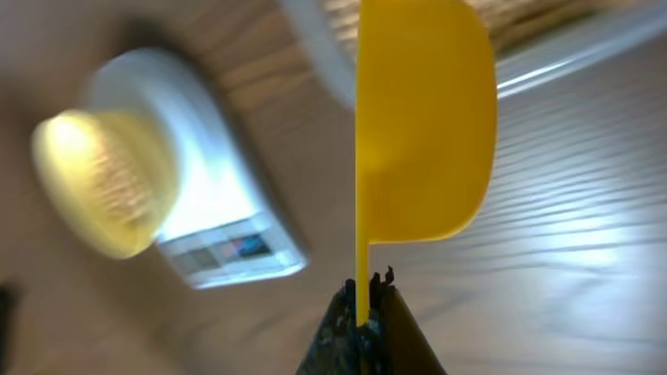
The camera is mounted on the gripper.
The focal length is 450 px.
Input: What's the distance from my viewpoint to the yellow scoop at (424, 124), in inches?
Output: 3 inches from the camera.
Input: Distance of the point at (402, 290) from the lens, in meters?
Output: It's roughly 0.35 meters from the lens.
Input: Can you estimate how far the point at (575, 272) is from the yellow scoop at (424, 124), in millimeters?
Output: roughly 225 millimeters
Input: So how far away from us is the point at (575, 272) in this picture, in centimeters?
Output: It's 26 centimeters away.
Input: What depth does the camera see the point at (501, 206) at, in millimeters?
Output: The camera is 269 millimeters from the point at (501, 206).
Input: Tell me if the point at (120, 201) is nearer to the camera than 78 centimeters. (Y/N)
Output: Y
